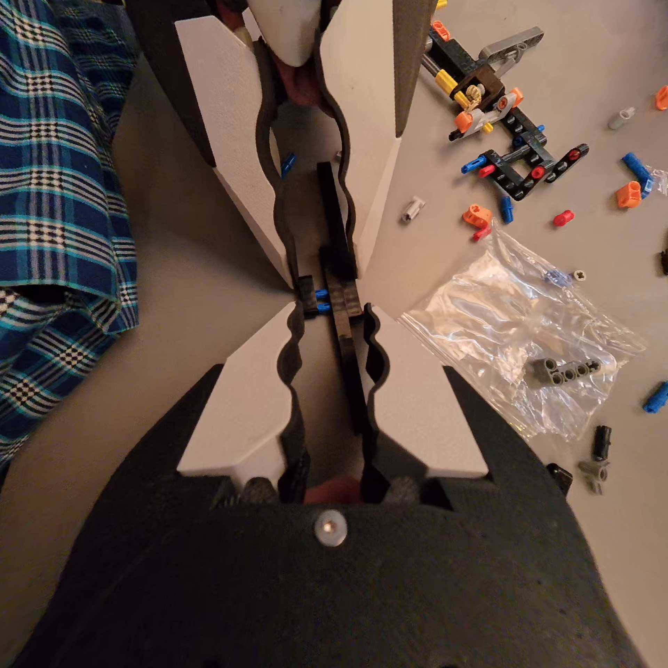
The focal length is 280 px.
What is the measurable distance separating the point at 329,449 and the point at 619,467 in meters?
0.152

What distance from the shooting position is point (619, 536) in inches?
5.45

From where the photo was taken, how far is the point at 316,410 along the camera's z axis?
0.143m

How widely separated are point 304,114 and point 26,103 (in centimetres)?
14.0

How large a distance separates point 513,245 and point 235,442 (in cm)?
18.6

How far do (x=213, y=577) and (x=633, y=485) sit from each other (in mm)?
205

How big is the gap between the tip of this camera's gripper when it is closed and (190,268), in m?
0.083

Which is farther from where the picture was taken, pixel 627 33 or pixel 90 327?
pixel 627 33

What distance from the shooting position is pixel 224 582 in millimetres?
43

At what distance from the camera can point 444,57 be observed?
0.644 ft

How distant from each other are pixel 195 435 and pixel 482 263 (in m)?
0.171

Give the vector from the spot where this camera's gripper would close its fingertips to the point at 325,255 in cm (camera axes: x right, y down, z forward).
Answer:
(-0.6, -3.0, 0.6)

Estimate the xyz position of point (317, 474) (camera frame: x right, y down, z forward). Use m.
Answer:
(-0.008, 0.069, 0.137)

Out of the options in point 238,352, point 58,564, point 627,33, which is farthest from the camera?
point 627,33

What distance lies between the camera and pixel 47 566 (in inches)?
4.72

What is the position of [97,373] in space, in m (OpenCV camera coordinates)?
(-0.118, 0.020, 0.140)

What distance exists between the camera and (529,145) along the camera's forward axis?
0.592 ft

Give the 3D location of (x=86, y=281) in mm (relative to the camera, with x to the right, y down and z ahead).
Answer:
(-88, -19, 100)

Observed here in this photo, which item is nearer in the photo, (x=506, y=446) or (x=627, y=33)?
(x=506, y=446)

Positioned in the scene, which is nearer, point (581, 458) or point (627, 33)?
point (581, 458)

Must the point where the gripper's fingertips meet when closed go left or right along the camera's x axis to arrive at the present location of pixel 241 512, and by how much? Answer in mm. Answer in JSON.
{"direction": "left", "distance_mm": 17}

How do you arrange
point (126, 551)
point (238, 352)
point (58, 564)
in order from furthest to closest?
1. point (58, 564)
2. point (238, 352)
3. point (126, 551)

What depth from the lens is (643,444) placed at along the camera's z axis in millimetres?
150

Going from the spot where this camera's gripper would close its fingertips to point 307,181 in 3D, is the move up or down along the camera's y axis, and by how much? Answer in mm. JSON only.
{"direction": "up", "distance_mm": 80}

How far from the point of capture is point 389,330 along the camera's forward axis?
11.1cm

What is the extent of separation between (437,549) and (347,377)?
3.94 inches

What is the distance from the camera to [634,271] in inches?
6.86
